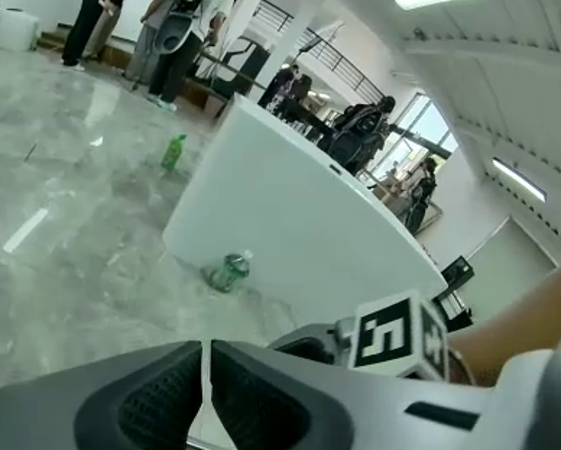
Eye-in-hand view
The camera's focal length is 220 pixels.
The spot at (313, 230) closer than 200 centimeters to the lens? yes
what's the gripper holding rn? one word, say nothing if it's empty Nothing
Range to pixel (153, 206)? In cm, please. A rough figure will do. 87
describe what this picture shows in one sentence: A tilted view from a gripper camera shows two green bottles on a shiny grey floor near a large white curved object, with people standing in the background of a bright indoor space.
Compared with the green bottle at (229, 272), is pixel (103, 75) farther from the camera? yes
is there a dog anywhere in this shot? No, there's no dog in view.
